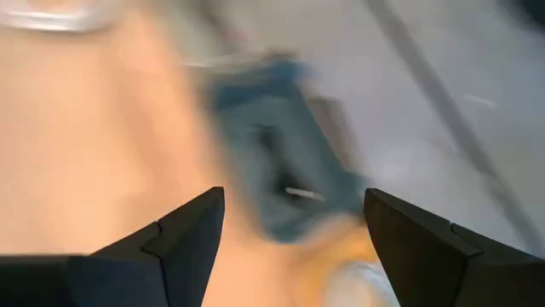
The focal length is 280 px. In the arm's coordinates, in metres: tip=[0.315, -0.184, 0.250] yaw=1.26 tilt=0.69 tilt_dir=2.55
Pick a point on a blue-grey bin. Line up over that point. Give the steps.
Blue-grey bin: at (277, 174)
Spot straight below the gripper: (233, 225)
Offset right in the picture ≈ 0.055 m
Offset up in the picture ≈ 0.069 m
Picture right, in the arm's axes = (cos(yaw), sin(yaw)) = (cos(1.26), sin(1.26)) = (0.306, 0.952)
Picture up, in the arm's axes = (-sin(yaw), cos(yaw)) = (-0.952, 0.306)
Move = offset right × picture right + offset up × picture up = 0.055 × (0.306, 0.952) + 0.069 × (-0.952, 0.306) = (-0.049, 0.073) m
New position = tip + move = (0.315, -0.184) + (-0.049, 0.073) = (0.266, -0.111) m
Distance to move = √((-0.049)² + 0.073²) = 0.088 m
Lined up already (within 0.02 m)? 0.088 ≥ 0.02, so no
